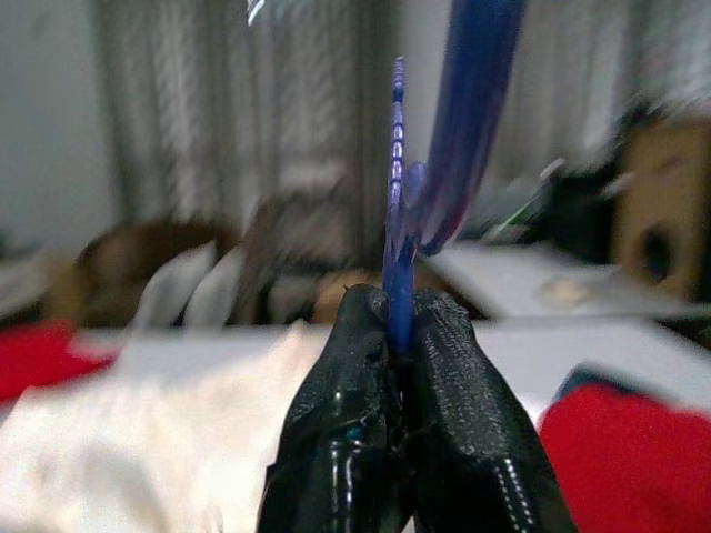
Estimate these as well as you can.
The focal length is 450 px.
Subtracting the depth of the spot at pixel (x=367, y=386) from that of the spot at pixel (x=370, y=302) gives 22 millimeters.
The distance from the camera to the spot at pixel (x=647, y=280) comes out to 890 millimeters.
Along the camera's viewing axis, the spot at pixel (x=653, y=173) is 873 millimeters out.
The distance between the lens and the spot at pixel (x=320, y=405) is 61 millimeters.
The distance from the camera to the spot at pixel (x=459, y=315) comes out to 80 millimeters.
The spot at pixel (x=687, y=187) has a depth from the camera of 808 millimeters.
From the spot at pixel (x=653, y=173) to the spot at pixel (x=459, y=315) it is 990 millimeters.
